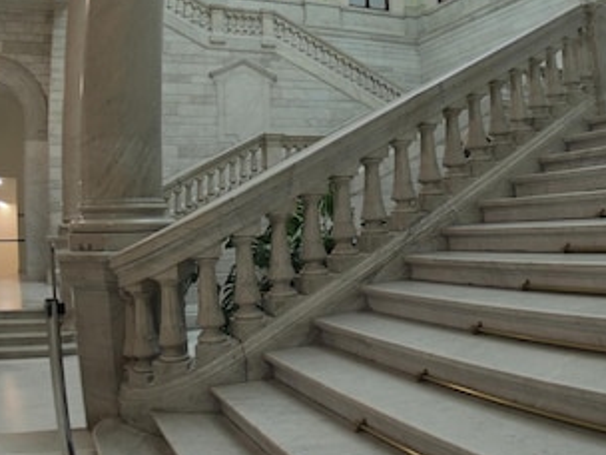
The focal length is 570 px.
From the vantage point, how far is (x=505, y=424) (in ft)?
6.58

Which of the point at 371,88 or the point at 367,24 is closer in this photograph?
the point at 371,88

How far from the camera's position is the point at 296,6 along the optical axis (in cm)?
1665

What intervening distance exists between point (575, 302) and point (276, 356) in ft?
5.18

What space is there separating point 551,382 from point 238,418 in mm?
1461

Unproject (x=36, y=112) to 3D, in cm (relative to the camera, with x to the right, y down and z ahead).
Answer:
(-550, -249, 1247)

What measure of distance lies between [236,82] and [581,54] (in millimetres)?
7369

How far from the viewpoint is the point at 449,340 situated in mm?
2669

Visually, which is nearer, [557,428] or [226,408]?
[557,428]

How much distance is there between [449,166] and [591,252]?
4.71 feet

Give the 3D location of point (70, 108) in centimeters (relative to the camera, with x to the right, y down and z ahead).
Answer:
(-340, -182, 876)

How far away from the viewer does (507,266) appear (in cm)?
298

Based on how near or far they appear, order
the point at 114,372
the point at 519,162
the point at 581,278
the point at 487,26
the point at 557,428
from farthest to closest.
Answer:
the point at 487,26
the point at 519,162
the point at 114,372
the point at 581,278
the point at 557,428

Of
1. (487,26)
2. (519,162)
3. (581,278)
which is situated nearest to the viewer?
(581,278)

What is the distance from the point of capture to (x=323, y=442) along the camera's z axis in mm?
2335

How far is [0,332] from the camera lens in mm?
7186

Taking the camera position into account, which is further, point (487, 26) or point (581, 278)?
point (487, 26)

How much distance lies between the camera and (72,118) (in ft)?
28.7

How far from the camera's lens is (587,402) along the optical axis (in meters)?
1.86

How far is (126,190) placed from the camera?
11.8 feet

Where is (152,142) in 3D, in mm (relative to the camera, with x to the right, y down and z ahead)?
(-916, -547, 3630)

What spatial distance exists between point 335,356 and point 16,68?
1188cm

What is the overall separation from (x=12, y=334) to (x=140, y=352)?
452 cm
